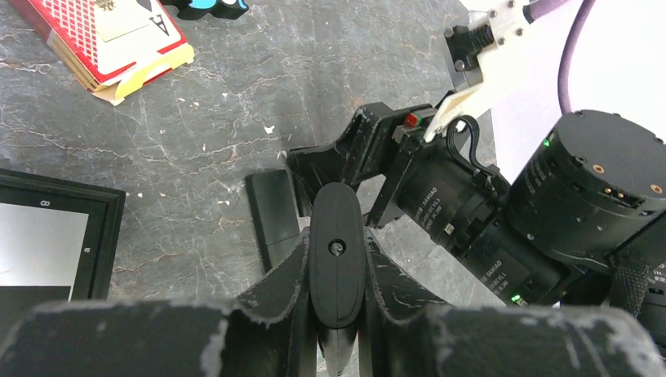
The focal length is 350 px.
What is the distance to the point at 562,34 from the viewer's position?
2.305ft

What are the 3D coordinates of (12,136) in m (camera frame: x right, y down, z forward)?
(-0.162, -0.026, 0.182)

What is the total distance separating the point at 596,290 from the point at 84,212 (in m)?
0.271

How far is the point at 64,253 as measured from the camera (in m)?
0.174

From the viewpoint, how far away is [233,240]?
0.266 meters

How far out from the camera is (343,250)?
9.5cm

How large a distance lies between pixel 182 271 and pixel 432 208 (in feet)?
0.554

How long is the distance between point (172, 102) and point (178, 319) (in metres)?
0.242

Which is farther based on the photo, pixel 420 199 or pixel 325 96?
pixel 325 96

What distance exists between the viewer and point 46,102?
0.194 m

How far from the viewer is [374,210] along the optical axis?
0.249 meters

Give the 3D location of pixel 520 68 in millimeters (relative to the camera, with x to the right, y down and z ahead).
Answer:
(102, -65, 189)

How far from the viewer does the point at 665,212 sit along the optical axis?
5.65 inches

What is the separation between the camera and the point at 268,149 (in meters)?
0.299

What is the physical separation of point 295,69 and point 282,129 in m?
0.064

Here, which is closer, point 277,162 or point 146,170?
point 146,170

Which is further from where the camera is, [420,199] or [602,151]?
[420,199]

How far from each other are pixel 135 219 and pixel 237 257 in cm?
7.5

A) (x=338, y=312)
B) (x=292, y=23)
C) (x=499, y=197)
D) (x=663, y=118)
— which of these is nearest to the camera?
(x=338, y=312)

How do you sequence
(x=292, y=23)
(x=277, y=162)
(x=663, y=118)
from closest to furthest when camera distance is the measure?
(x=277, y=162) → (x=292, y=23) → (x=663, y=118)

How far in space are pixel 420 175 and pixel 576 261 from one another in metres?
0.098

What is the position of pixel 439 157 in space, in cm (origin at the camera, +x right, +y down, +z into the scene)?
(7.0, -2.0, 23.0)

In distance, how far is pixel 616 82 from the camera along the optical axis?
25.18 inches
